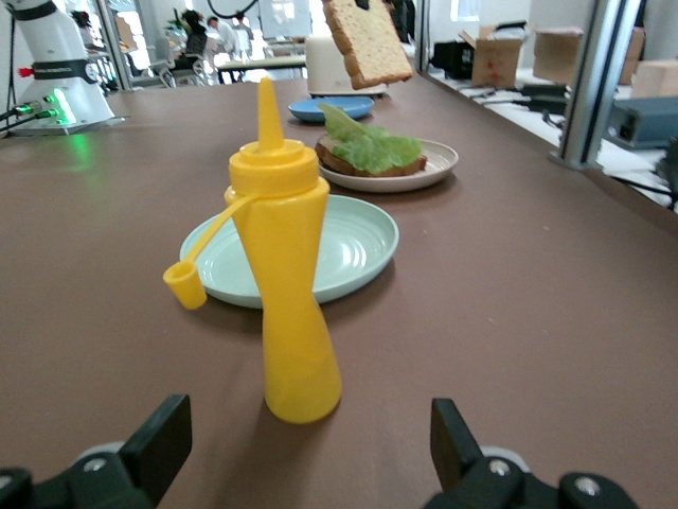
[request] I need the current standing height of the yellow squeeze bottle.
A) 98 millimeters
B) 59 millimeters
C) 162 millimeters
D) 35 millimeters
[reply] C
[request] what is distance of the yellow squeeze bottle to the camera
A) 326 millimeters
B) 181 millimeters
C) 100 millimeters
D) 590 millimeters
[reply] B
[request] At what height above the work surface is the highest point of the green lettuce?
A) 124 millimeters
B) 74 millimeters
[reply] B
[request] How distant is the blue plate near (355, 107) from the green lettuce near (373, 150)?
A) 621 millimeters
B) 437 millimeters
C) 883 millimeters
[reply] B
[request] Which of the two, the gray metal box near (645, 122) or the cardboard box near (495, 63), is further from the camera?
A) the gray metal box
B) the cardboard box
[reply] B
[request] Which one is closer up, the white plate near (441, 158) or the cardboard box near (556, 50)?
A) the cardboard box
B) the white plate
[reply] B
